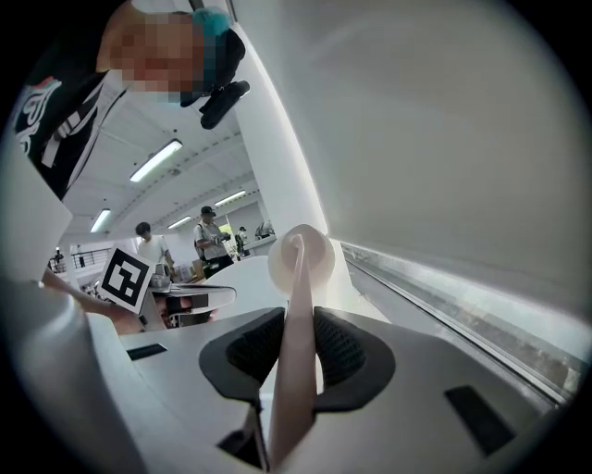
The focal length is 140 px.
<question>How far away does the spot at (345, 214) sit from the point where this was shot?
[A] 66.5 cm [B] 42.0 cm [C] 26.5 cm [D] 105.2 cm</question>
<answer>C</answer>
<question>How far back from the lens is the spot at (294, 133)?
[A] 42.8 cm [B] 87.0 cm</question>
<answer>A</answer>
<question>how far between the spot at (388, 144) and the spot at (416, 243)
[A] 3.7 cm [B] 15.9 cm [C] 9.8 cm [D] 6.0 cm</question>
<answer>C</answer>
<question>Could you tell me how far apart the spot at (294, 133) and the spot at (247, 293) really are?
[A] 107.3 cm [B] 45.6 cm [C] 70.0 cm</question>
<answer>A</answer>
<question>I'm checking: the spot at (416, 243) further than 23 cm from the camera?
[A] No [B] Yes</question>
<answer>A</answer>
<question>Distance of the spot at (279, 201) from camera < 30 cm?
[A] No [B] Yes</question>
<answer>A</answer>
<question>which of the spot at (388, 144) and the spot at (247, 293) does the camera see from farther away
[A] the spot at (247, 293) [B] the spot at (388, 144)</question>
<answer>A</answer>
